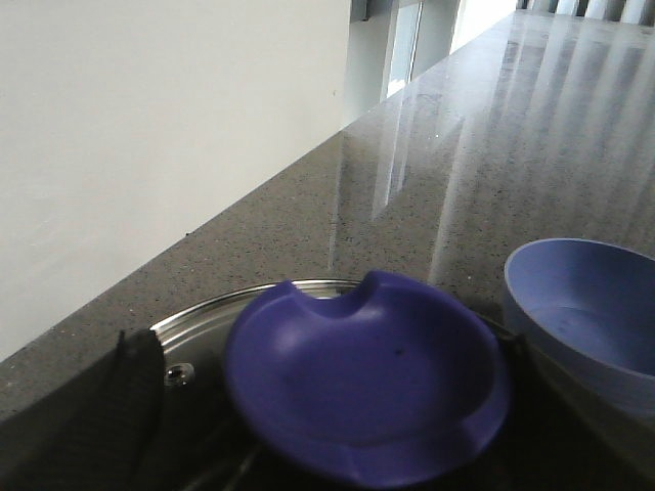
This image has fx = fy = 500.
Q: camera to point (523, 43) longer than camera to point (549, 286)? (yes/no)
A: yes
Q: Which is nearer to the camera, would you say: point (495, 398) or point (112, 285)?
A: point (495, 398)
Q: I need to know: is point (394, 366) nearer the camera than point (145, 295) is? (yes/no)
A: yes
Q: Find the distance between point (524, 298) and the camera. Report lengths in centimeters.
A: approximately 40 cm
